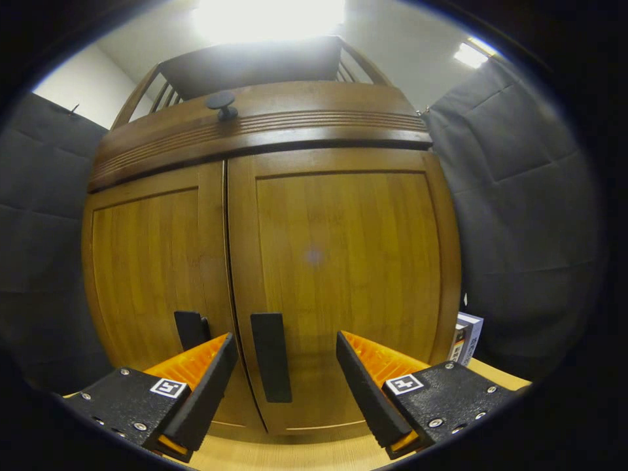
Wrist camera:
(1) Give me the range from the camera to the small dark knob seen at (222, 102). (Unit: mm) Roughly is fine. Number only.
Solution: 188
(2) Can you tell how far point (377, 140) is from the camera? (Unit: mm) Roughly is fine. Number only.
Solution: 234
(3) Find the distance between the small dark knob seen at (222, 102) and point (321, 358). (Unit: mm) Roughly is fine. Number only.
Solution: 364
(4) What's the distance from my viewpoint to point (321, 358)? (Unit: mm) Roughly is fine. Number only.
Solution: 199
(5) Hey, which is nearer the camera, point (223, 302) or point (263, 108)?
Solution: point (223, 302)
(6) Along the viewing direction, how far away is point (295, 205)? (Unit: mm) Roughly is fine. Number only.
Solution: 215
